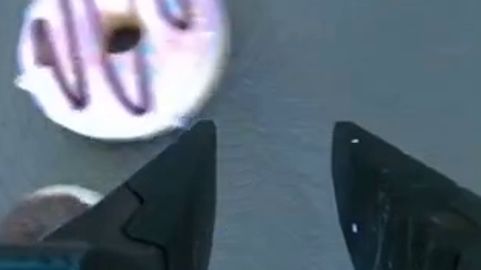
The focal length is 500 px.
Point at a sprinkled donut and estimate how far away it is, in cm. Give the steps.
Pixel: (123, 36)
Endpoints: (19, 42), (228, 42)
Apparent size = 228 - 19 = 209 px
Physical size ≈ 8.1 cm
Depth = focal length * physical size / apparent size = 500 * 8.1 / 209 = 19.4 cm
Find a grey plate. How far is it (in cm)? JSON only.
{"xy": [447, 20], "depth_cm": 21.2}
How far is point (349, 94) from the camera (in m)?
0.201
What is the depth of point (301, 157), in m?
0.191
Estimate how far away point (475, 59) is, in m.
0.204
